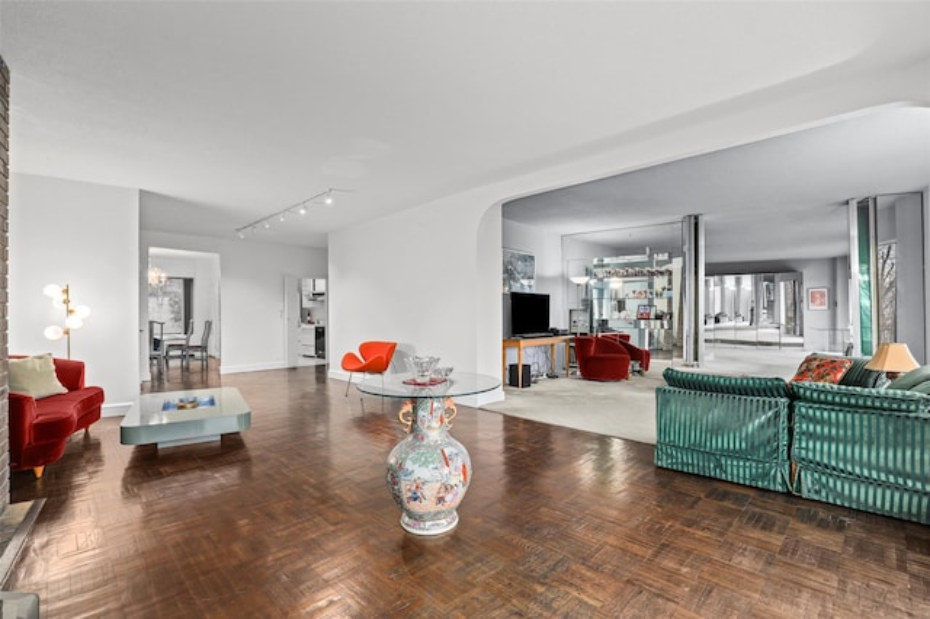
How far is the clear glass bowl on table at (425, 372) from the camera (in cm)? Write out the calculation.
Edge pixels: (406, 380), (438, 380)
True size ≈ 20.5 cm
Size in the image = 438 − 406 = 32 px
Focal length ≈ 470 px
Distance from the camera = focal length × true size / size in the image = 470 × 20.5 / 32 = 301.1 cm
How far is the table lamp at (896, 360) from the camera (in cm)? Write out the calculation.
Edge pixels: (866, 366), (920, 366)
True size ≈ 37.5 cm
Size in the image = 920 − 866 = 54 px
Distance from the camera = focal length × true size / size in the image = 470 × 37.5 / 54 = 326.4 cm
